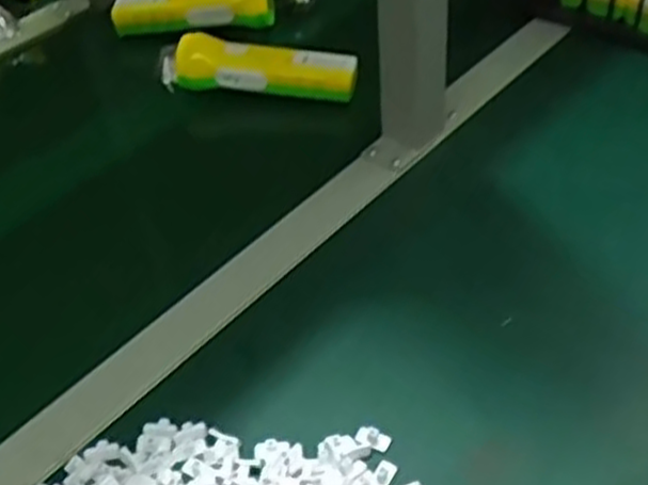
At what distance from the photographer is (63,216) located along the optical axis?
1057 mm

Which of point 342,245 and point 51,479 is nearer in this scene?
point 51,479

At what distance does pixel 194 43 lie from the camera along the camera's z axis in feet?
2.44

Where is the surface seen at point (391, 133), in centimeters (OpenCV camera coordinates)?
(5.6, -9.1, 67.4)

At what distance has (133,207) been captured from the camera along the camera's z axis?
1086 mm

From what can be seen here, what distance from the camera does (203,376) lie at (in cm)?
52.2

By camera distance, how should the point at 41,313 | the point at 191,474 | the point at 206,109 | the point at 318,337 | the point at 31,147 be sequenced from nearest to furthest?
the point at 191,474 < the point at 318,337 < the point at 206,109 < the point at 31,147 < the point at 41,313

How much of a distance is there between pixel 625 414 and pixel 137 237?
766mm

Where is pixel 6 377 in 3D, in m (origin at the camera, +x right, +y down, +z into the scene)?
(-0.410, 0.175, 1.071)

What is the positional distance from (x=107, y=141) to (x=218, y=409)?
0.60m

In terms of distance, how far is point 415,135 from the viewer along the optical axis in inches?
26.27

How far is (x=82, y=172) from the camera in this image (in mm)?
1039

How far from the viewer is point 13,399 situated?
1.08m

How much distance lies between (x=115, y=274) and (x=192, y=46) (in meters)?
0.46

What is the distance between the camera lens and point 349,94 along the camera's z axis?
0.72 meters

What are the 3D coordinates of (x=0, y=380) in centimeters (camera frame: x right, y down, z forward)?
(-41.7, 17.8, 106.8)

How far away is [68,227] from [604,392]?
76.9 cm

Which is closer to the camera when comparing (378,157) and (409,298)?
(409,298)

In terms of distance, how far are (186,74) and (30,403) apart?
569 millimetres

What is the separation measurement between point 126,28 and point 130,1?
0.03 m

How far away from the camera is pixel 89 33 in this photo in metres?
0.91

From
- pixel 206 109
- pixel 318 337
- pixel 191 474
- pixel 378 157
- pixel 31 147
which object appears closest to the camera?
pixel 191 474

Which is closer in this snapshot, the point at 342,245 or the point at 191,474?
the point at 191,474
